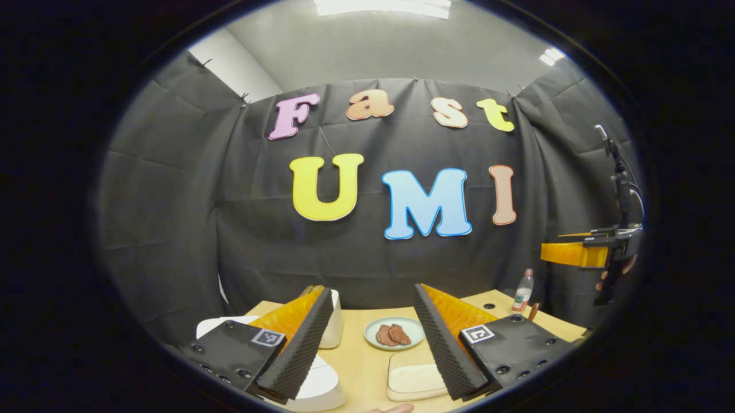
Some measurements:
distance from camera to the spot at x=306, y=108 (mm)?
About 864 millimeters.
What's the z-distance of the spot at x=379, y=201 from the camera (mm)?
About 767 millimeters.
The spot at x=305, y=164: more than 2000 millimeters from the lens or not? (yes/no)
No.
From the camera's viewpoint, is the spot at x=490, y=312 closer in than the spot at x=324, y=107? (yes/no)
Yes.
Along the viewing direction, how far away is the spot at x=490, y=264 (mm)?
About 698 millimeters.
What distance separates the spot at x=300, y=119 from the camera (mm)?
About 859 millimeters.
